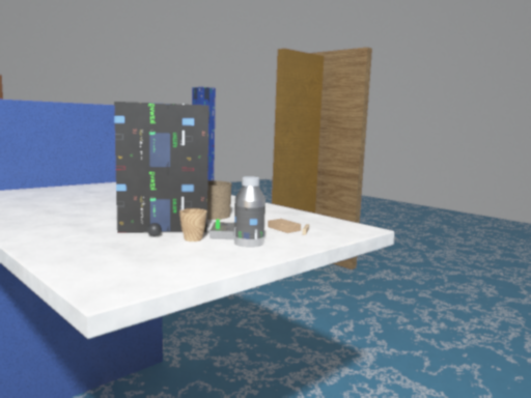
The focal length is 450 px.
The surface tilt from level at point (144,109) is 90°.
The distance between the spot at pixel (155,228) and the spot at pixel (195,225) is 3 inches.
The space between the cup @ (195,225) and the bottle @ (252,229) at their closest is 2 inches.
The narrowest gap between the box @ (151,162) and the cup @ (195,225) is 1 inch.
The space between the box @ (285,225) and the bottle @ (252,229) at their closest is 3 inches.
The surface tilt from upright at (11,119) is 0°.
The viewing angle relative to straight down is 80°.
